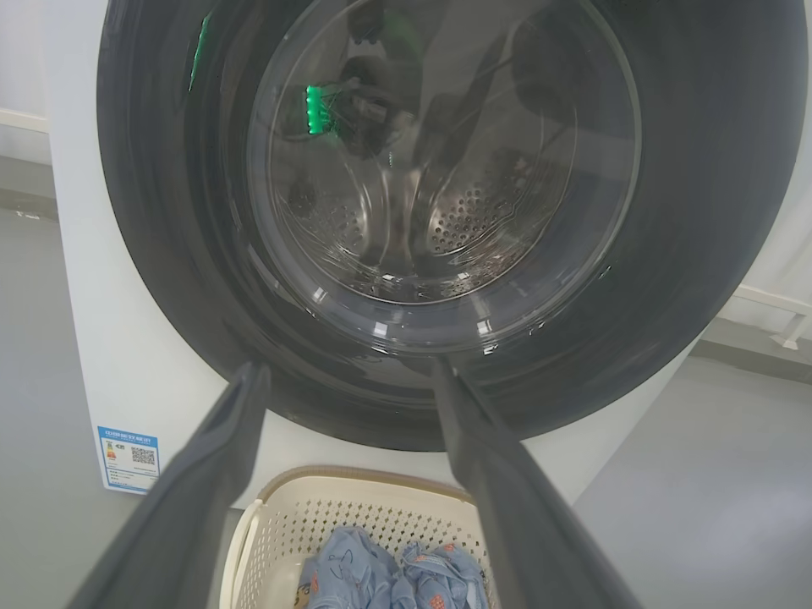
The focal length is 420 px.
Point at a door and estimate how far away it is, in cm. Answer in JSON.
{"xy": [159, 211], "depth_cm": 30.1}
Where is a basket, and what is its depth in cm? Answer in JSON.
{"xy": [277, 523], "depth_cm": 46.1}
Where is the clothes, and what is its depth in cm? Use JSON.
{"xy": [379, 580], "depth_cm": 43.7}
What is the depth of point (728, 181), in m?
0.268
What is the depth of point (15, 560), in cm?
43.3
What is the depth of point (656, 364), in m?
0.333
